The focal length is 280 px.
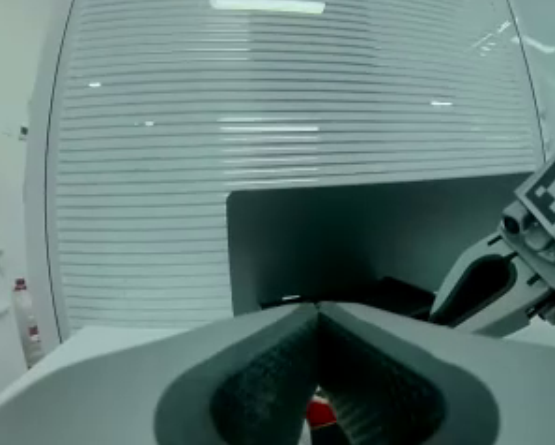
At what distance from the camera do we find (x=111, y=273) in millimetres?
556

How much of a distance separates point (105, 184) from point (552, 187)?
691 millimetres

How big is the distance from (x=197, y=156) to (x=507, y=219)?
0.533 m

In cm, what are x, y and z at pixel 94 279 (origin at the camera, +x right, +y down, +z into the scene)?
(-37.5, 12.7, 55.2)

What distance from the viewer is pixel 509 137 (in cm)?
62.7

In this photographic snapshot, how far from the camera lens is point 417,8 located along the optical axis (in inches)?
22.98

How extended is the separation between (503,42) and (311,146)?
0.779m

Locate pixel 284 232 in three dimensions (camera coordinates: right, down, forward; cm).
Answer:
(1.3, 1.9, 52.0)

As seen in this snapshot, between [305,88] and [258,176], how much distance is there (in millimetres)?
224

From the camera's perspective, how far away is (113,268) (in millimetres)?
555

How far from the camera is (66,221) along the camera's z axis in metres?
0.541

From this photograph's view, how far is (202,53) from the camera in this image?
0.552 metres

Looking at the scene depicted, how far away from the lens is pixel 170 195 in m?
0.562

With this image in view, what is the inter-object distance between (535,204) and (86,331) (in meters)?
0.734

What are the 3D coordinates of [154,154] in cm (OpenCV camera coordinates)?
(-25.6, -13.2, 55.5)

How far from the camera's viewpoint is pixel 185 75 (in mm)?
553

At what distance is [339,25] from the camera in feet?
1.873

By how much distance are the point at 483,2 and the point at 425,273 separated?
0.917 metres
